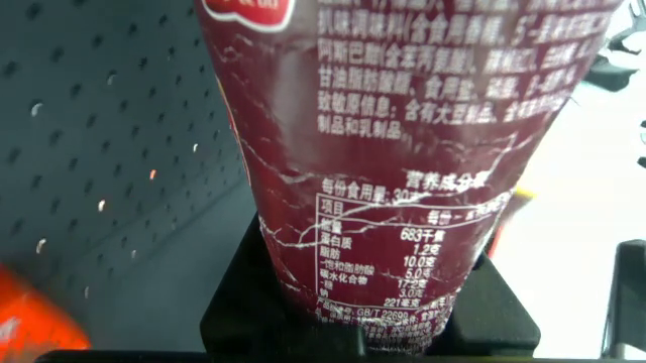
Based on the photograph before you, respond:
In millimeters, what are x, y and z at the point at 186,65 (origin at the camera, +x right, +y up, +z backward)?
(-114, 101, -272)

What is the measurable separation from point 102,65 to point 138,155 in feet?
0.246

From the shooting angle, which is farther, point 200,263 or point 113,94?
point 200,263

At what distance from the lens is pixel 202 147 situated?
32.6 cm

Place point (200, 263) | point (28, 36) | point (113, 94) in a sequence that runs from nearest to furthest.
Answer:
point (28, 36)
point (113, 94)
point (200, 263)

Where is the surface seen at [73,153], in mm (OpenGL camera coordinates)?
(-172, 23, -224)

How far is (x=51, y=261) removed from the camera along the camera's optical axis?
23.9 centimetres

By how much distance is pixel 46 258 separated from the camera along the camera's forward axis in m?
0.236

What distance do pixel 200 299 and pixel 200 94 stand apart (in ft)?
0.604

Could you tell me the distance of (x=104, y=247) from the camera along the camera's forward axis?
0.889 feet

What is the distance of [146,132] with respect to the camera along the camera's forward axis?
266 mm

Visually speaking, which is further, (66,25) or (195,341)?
(195,341)

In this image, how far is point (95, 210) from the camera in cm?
25.3

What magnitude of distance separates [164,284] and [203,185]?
106 millimetres

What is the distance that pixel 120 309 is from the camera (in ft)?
0.902

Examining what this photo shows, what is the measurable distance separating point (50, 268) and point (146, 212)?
0.080m

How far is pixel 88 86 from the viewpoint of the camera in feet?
0.709
